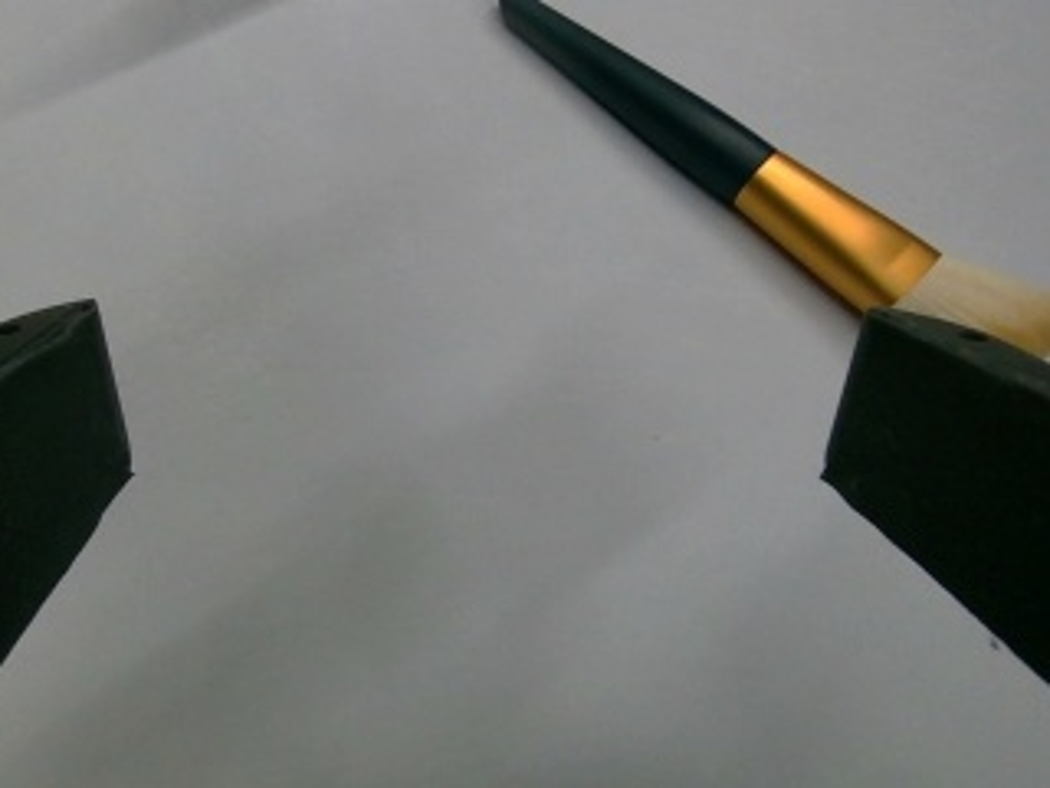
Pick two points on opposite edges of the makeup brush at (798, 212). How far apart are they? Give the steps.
True size ≈ 13.7 cm
Endpoints: (589, 94), (1045, 353)
Size in pixels = √((1045 - 589)² + (353 - 94)²) = 524 px
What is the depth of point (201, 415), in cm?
15.9
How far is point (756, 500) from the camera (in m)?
0.16
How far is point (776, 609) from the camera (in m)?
0.15
